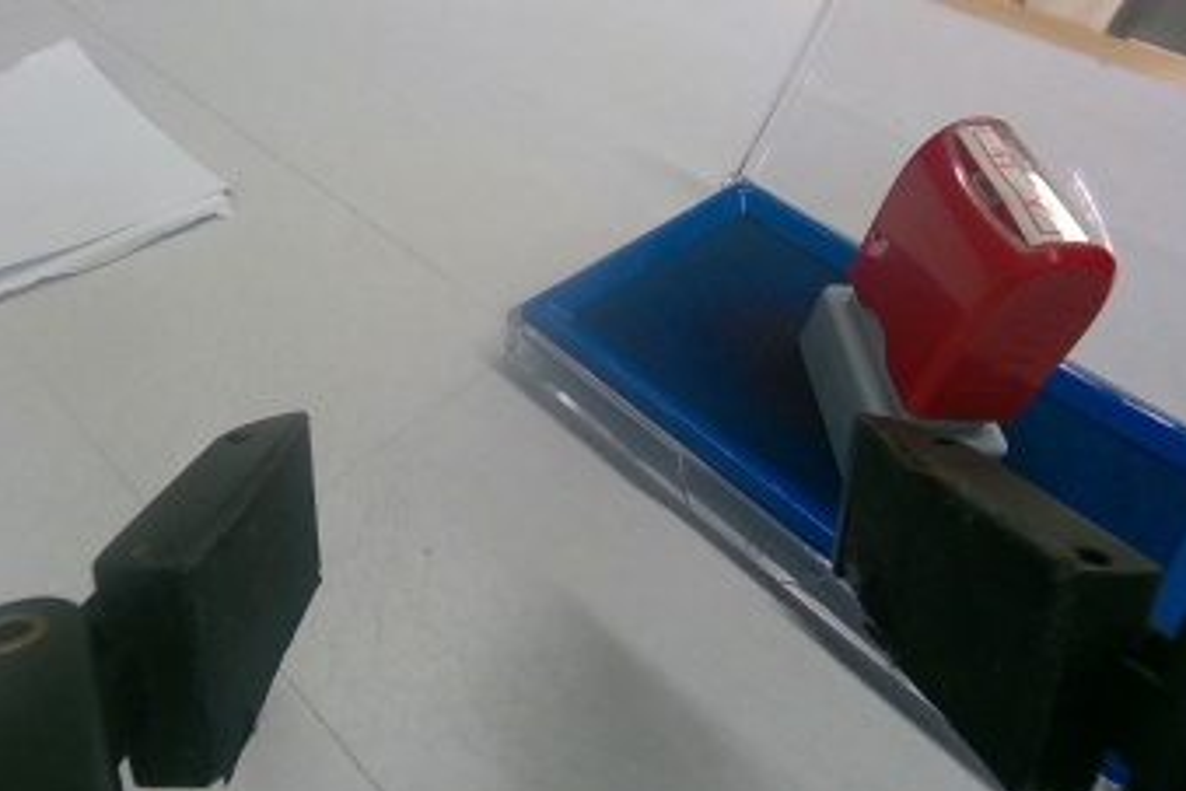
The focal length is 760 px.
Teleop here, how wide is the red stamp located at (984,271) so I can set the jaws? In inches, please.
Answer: 1.6 in
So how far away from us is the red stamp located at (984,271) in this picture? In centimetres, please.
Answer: 11.4 cm
